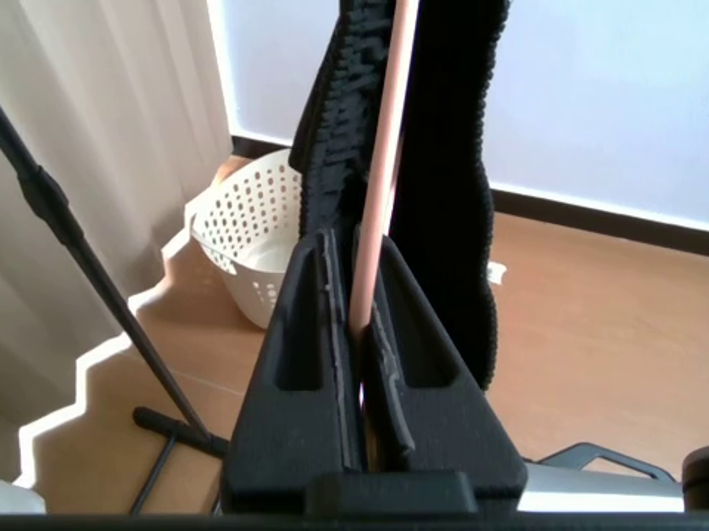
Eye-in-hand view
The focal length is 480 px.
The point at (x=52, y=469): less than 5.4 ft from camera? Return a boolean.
true
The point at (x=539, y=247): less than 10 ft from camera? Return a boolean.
true
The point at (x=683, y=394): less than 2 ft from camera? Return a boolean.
false
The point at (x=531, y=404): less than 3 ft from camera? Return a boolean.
false
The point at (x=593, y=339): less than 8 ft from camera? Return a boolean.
true
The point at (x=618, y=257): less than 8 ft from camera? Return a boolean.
true
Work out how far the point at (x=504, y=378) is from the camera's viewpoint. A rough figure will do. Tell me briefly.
Close to 4 ft.
